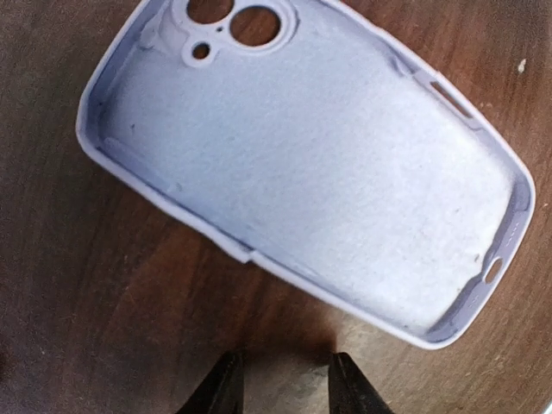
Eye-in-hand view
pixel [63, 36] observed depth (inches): 3
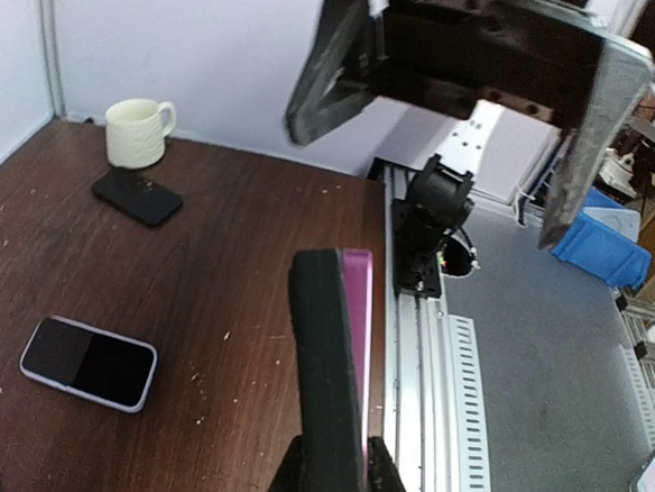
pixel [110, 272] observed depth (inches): 16
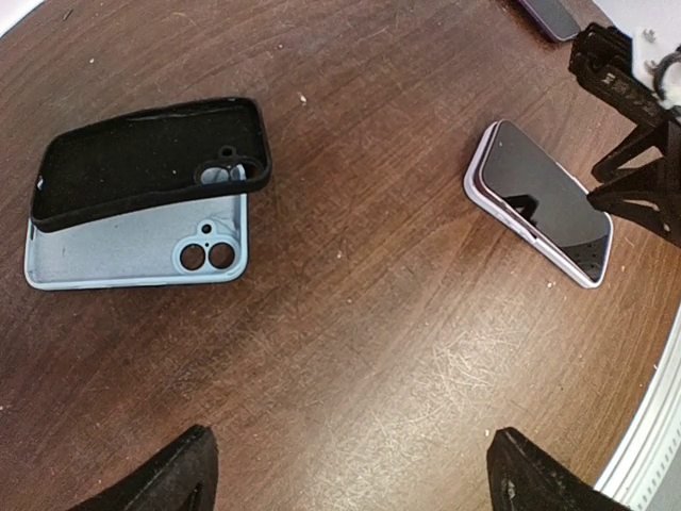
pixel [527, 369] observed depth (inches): 9
